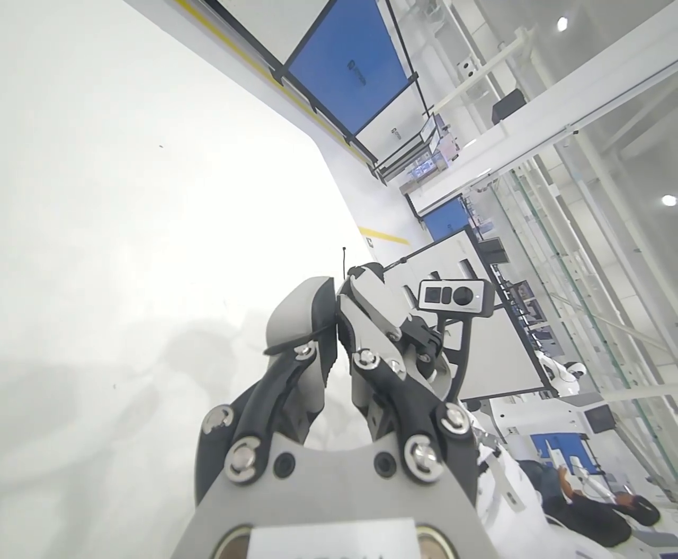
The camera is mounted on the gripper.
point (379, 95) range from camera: 8.0 ft.
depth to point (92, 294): 0.5 ft.
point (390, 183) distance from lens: 13.0 ft.
